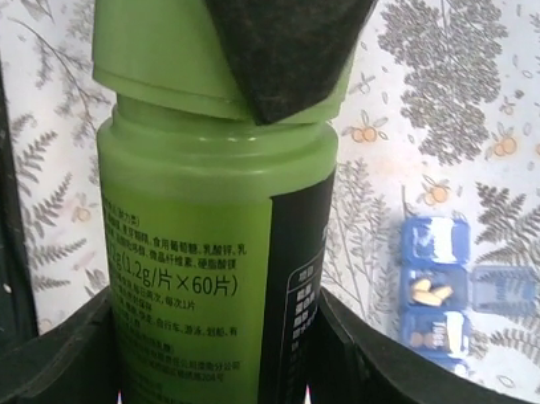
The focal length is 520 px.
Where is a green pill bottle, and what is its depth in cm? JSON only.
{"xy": [216, 198], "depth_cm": 9.3}
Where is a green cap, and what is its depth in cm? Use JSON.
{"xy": [158, 54], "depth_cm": 8.4}
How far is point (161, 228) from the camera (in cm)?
9.7
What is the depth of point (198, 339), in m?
0.105
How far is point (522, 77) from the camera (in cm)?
35.3
